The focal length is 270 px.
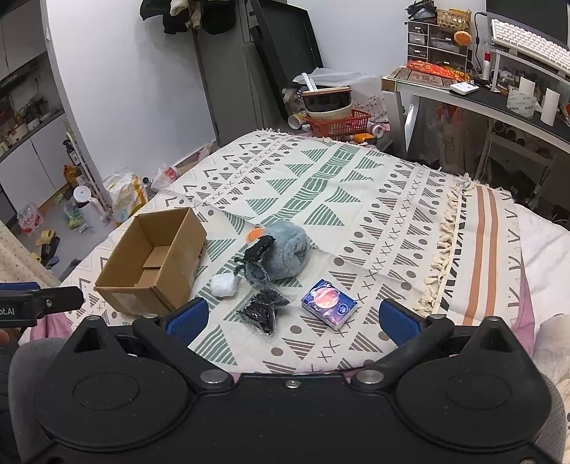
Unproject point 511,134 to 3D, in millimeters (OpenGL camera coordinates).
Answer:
(749, 346, -629)

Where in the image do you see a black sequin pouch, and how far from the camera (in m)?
(262,308), 0.365 m

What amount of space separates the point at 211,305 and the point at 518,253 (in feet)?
1.892

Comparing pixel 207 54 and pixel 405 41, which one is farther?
pixel 207 54

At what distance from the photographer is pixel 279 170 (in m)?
0.686

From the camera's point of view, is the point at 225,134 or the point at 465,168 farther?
the point at 225,134

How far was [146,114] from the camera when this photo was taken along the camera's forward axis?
1296 mm

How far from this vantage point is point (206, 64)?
1.409m

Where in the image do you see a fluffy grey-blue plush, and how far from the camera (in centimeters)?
(288, 251), 39.5 centimeters

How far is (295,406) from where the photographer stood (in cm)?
4.8

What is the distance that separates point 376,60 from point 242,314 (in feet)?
3.501

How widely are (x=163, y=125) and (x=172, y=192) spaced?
1063mm

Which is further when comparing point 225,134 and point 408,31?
point 225,134

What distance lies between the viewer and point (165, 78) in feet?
4.242

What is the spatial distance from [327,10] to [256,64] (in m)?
0.435

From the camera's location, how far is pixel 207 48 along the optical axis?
1.308 metres

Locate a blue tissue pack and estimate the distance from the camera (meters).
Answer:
(328, 303), 0.373 meters

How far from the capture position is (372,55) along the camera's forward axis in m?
0.885

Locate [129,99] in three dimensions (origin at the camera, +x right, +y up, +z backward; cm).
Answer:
(-93.0, 77.3, -116.3)

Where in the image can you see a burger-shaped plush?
(254,233)

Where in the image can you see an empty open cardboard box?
(153, 260)

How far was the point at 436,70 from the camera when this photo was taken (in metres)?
0.621
